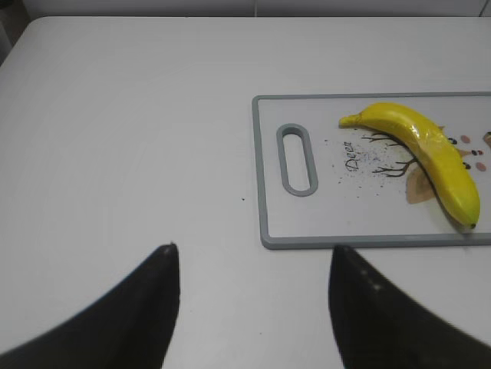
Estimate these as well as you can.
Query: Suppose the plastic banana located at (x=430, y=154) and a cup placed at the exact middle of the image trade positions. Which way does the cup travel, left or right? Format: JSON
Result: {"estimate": "right"}
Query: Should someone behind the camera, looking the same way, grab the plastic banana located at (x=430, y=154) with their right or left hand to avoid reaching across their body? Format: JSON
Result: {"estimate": "right"}
